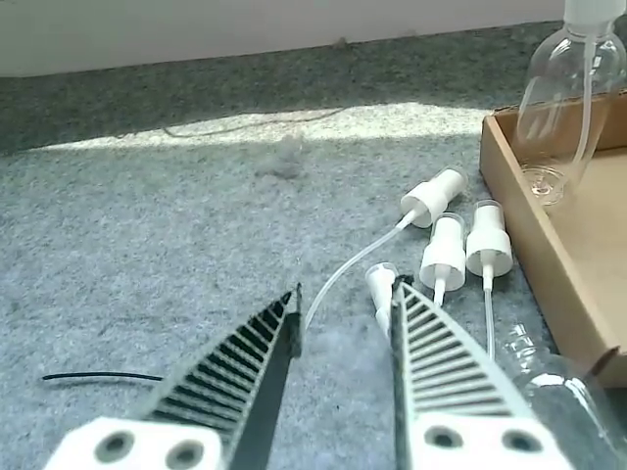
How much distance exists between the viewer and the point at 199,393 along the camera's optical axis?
89 millimetres

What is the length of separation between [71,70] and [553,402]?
1.675ft

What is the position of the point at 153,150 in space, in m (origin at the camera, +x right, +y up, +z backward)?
(-0.128, 0.068, -0.357)

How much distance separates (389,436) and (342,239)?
114 mm

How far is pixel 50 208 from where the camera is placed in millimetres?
329

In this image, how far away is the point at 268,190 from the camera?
0.306 metres

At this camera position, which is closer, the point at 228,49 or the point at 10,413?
the point at 10,413

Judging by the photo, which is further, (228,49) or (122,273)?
(228,49)

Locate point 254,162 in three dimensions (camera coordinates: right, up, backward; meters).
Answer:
(-0.043, 0.054, -0.329)

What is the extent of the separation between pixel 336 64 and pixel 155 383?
0.304 meters

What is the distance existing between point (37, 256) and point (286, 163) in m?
0.181

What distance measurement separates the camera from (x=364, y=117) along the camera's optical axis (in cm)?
34.4

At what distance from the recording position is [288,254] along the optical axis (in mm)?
268

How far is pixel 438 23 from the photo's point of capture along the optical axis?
1.314 feet

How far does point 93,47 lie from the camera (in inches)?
17.49

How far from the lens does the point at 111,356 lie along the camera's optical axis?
0.241 meters

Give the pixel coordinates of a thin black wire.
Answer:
(98, 374)

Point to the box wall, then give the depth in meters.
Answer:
[514,197], 0.232 meters

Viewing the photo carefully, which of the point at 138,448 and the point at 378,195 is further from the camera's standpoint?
the point at 378,195
